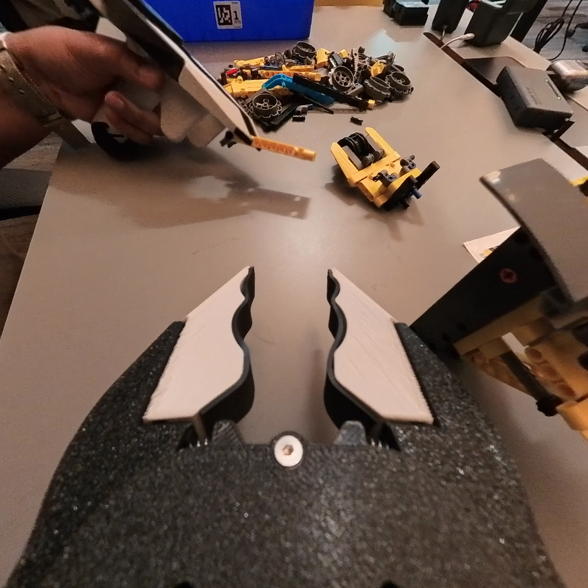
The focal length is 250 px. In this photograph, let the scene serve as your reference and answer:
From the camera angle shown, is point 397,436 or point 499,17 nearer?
point 397,436

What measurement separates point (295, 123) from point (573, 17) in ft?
15.900

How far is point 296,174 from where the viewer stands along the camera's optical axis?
0.264 metres

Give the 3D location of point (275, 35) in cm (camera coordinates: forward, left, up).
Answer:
(42.1, 3.2, 44.1)

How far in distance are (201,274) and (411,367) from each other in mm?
172

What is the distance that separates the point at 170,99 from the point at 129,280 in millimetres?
154

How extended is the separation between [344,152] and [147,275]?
21.2 cm

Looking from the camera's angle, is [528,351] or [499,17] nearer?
[528,351]

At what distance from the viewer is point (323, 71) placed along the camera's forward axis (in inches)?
13.44

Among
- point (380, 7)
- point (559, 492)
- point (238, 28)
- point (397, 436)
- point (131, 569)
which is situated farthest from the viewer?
point (380, 7)

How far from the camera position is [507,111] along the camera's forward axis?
346 mm

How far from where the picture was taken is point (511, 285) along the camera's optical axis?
10.7 cm

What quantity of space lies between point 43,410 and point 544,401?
0.898 feet

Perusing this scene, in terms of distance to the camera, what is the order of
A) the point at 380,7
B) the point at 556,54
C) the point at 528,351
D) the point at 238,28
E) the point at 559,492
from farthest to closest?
the point at 556,54 > the point at 380,7 > the point at 238,28 > the point at 559,492 > the point at 528,351

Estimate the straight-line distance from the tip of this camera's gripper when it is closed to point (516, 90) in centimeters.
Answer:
44.4

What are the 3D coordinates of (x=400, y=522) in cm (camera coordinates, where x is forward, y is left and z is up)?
(4.3, -1.8, -3.9)

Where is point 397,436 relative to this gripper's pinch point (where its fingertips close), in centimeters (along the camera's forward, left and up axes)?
(-9.4, -2.5, -4.8)

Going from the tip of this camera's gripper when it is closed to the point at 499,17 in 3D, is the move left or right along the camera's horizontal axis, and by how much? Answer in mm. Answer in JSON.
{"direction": "right", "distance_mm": 346}

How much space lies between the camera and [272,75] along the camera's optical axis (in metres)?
0.333

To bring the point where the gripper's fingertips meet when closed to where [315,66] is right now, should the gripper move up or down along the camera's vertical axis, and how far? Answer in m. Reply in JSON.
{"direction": "up", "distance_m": 0.311}

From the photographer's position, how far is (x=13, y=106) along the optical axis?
0.213 metres

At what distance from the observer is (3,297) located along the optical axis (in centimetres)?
18.7

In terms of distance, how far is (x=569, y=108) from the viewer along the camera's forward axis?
12.43 inches

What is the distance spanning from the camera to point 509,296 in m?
0.109

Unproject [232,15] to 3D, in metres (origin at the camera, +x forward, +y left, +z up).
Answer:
(0.389, 0.097, 0.439)

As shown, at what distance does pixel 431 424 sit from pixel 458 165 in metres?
0.326
